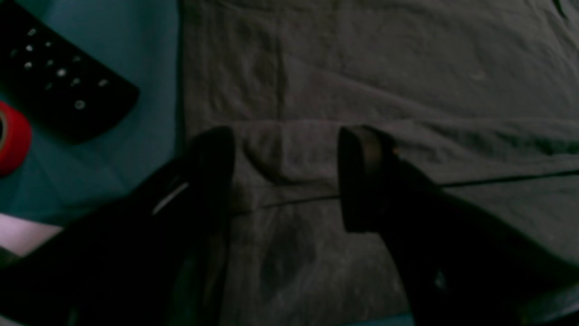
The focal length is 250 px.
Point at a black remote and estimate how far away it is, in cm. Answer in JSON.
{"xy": [63, 76], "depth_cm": 14.8}
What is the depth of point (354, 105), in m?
0.179
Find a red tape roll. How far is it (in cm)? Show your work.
Position in the image: (11, 136)
Edge pixels: (15, 109), (15, 169)
Size in the image = 169 - 109 = 60 px
True size: about 3.7 cm
Distance from the camera = focal length * true size / size in the image = 250 * 3.7 / 60 = 15.4 cm
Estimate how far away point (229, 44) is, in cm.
18.0
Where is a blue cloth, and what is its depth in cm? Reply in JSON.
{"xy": [144, 41], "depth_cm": 17.4}
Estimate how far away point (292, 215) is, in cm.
15.4
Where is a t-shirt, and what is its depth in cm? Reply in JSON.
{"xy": [384, 82], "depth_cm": 18.6}
